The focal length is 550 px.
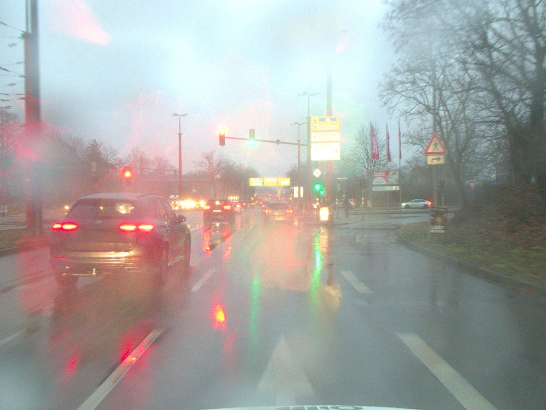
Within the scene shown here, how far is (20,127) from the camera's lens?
30.1m

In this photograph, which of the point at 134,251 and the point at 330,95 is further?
the point at 330,95

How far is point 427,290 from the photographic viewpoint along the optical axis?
19.4m

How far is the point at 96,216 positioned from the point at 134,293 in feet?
4.22

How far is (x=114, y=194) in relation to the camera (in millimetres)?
8692

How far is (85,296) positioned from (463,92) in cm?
1507

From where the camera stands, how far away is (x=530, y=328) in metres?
6.83

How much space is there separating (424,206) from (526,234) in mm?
3726

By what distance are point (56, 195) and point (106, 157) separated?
36.5 inches

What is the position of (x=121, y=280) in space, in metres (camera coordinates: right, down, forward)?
(-2.33, 1.10, 8.54)

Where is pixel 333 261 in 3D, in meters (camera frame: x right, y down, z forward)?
(4.21, 3.72, 37.97)

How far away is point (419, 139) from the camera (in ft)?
64.3

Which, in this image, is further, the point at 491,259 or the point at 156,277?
the point at 491,259

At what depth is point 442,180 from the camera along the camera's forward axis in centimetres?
1949

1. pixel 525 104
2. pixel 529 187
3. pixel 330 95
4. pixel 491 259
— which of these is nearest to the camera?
pixel 491 259

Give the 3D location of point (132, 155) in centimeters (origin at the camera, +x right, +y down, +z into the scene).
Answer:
(-222, -74, 876)

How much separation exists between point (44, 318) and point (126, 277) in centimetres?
132

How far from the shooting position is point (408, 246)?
767 inches

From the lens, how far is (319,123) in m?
38.0

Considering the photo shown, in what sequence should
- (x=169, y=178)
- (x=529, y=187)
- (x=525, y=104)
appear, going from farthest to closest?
(x=169, y=178)
(x=529, y=187)
(x=525, y=104)

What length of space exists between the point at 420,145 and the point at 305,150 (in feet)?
61.5

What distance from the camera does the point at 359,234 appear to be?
37766 mm
